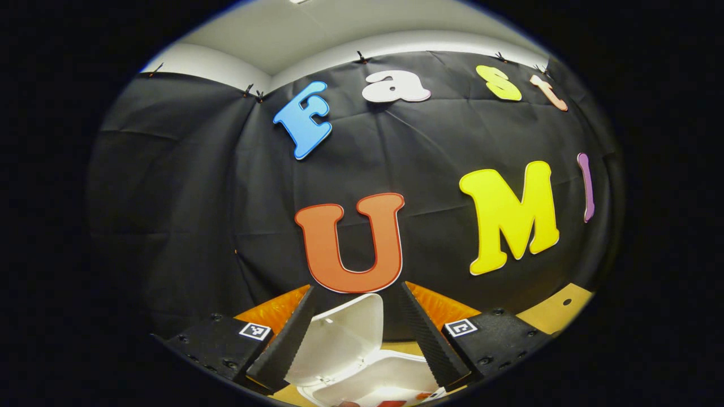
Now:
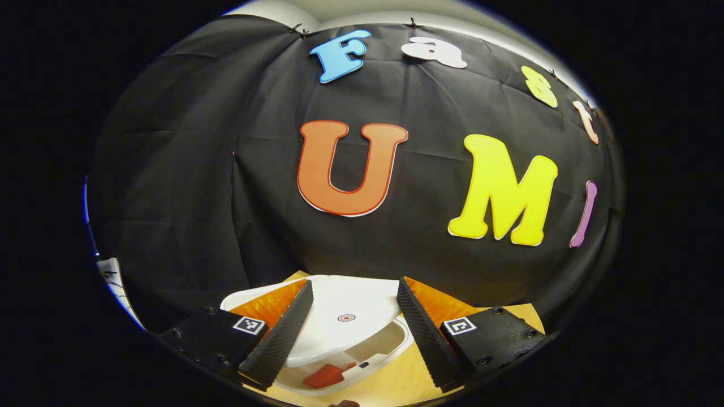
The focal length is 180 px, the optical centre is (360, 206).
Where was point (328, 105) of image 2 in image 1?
[313, 185]
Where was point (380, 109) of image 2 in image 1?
[366, 177]
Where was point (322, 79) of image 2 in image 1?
[297, 155]
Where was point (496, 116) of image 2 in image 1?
[476, 143]
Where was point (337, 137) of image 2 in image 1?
[334, 221]
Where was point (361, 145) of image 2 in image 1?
[361, 223]
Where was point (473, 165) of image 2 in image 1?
[475, 206]
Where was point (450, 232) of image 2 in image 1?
[473, 273]
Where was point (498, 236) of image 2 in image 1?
[518, 256]
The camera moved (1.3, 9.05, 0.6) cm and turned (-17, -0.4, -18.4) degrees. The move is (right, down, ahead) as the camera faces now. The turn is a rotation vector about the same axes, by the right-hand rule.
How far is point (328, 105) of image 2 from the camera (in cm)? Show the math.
Same point in image 1: (313, 185)
Lens distortion: too large to triangulate
Depth ≈ 45.5 cm
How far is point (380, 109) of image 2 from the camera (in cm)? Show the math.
Same point in image 1: (366, 177)
Lens distortion: too large to triangulate
Depth ≈ 42.5 cm
